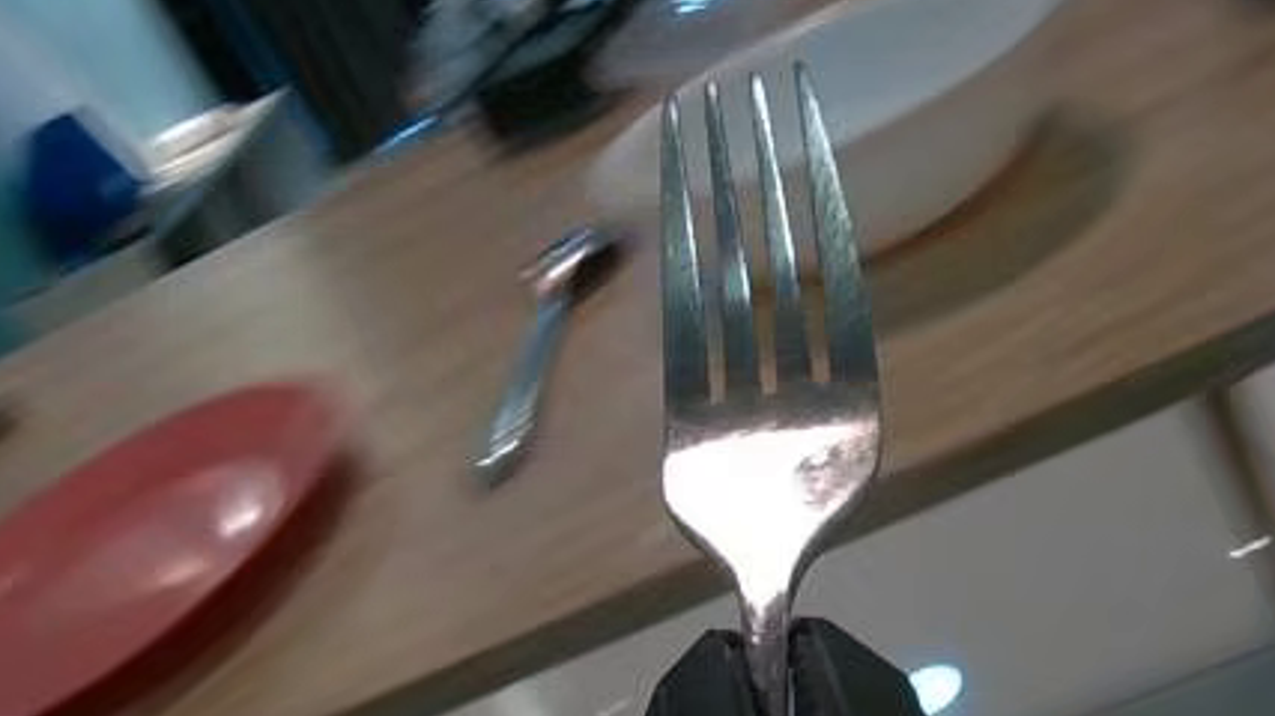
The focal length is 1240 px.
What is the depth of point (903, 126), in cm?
35.5
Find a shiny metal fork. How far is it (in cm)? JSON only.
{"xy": [768, 457], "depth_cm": 12.4}
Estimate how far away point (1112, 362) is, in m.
0.289
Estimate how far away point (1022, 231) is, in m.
0.355
